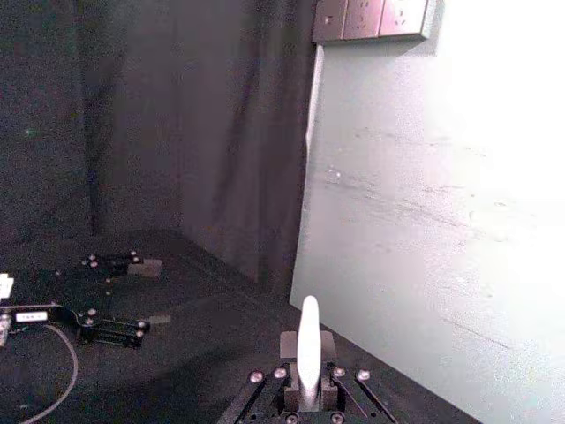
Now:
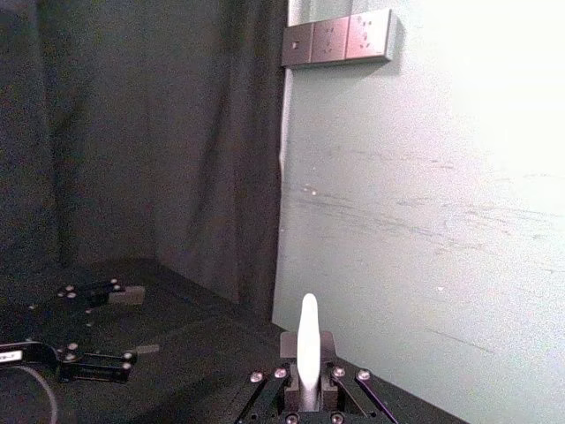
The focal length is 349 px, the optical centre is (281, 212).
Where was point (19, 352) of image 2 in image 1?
[45, 314]
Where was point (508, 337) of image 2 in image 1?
[528, 335]
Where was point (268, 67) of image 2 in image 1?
[299, 43]
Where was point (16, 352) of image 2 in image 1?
[42, 313]
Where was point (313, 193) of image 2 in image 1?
[338, 174]
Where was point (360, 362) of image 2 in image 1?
[371, 346]
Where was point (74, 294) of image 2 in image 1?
[96, 263]
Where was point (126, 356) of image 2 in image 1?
[140, 324]
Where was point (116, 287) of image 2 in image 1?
[135, 259]
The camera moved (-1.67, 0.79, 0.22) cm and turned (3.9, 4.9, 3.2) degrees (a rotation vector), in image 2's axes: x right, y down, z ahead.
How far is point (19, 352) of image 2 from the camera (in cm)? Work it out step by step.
Same point in image 1: (45, 314)
Lens distortion: small
Without the rotation = (45, 314) rotated by (-3.9, -4.9, -3.2) degrees = (-1, 363)
Disparity in x = -1 - 19 = -20 px
Pixels from centre = -1 - 281 = -282 px
Depth = (focal length * move right - pixels from centre * move ahead) / disparity = (349 * (-1.67) - (-282) * 0.22) / (-20) = (-582.83 - (-62.04)) / (-20) = -520.79 / (-20) = 26.0 cm
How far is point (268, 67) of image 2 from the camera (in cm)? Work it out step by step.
Same point in image 1: (299, 43)
Lens distortion: small
Without the rotation = (299, 43) rotated by (-3.9, -4.9, -3.2) degrees = (261, 71)
Disparity in x = 261 - 268 = -7 px, too small to triangulate
Depth: about 81.1 cm
